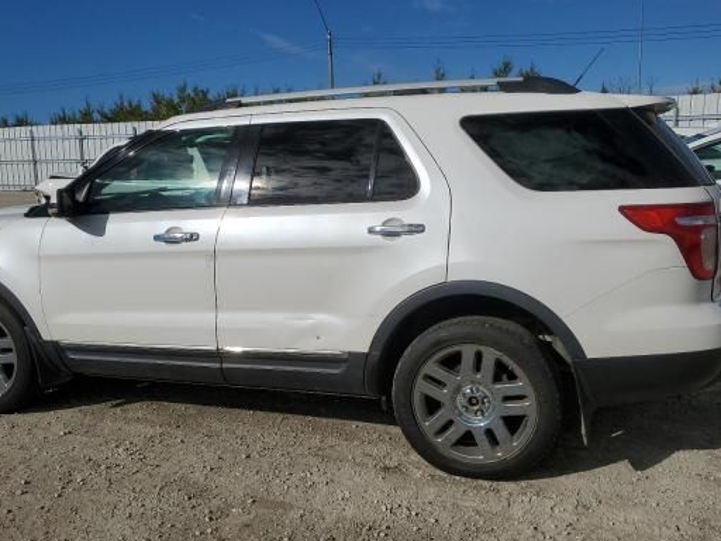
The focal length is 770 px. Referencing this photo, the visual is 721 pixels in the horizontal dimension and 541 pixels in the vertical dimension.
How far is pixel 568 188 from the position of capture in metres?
3.41

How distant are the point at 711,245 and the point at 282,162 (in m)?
2.03

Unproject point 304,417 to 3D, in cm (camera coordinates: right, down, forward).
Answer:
(-32, 85, 442)

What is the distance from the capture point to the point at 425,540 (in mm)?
3071

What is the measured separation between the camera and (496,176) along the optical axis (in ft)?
11.5

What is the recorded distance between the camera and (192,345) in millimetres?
4000

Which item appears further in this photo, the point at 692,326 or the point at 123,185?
the point at 123,185

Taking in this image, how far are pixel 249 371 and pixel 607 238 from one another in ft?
6.06

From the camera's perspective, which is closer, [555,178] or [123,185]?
[555,178]

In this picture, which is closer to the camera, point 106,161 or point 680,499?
point 680,499

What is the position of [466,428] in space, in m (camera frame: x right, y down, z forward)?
(0.49, 0.74, 3.56)

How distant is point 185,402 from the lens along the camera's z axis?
15.4ft

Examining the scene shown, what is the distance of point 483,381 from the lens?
3.50 metres

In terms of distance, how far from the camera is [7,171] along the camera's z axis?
2664 centimetres

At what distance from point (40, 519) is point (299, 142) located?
2.14m

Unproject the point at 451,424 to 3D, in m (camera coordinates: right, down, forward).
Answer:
(0.43, 0.72, 3.60)

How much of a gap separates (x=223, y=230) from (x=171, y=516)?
1.40 m

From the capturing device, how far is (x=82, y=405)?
468 cm

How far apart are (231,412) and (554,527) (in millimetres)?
2076

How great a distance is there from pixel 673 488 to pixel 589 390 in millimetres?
624

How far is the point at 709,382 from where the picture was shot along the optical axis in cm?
344
